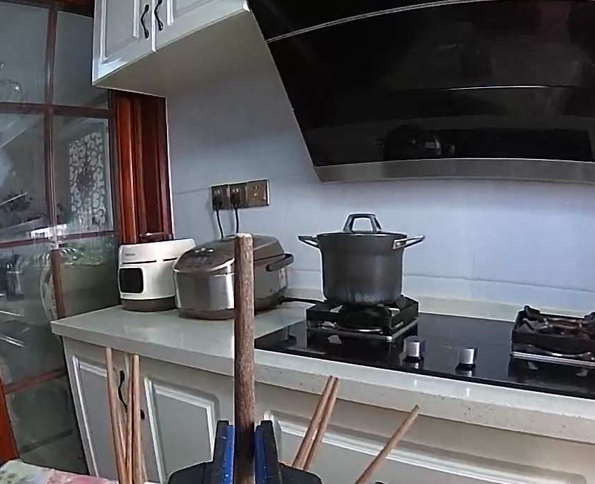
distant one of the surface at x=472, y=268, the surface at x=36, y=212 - the surface at x=36, y=212
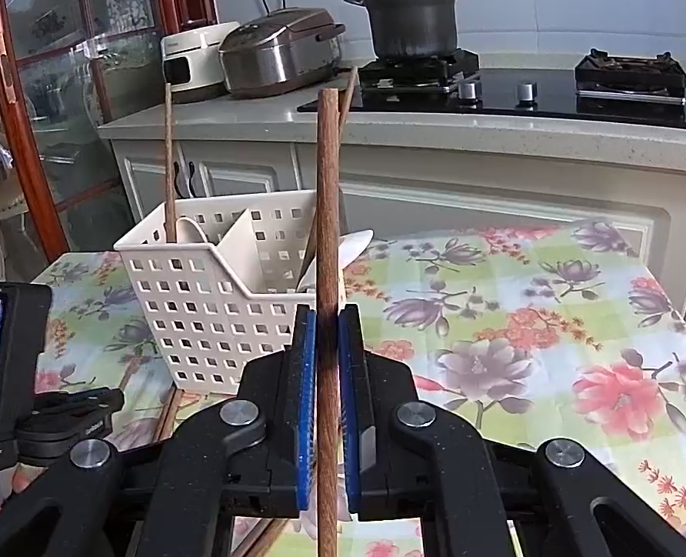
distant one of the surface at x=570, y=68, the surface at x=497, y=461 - the surface at x=570, y=68
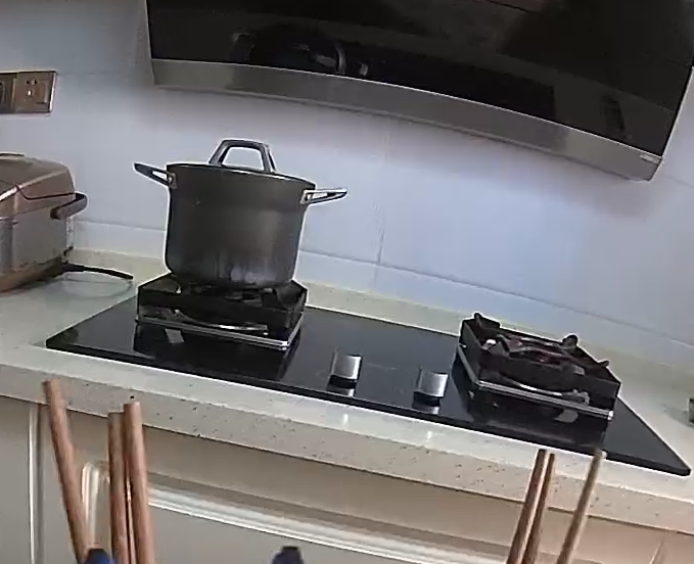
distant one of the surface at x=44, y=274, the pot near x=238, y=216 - the surface at x=44, y=274
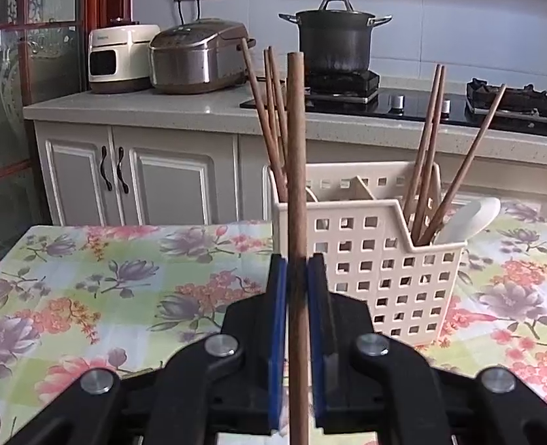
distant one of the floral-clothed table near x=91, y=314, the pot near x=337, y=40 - the pot
